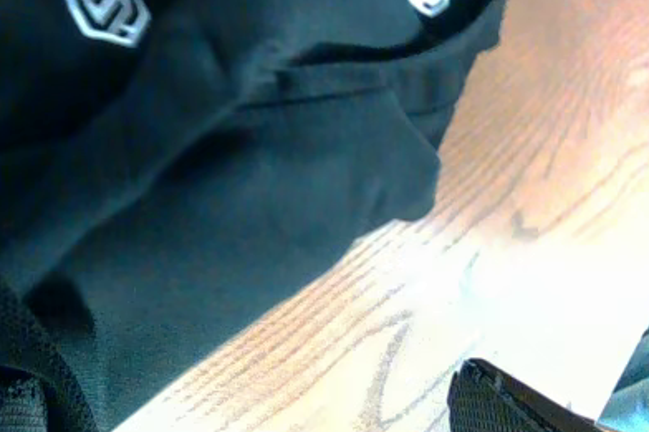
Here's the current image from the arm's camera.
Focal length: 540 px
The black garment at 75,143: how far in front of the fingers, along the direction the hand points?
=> around 45 millimetres
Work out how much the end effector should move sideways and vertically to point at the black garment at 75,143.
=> left 39 millimetres and up 30 millimetres
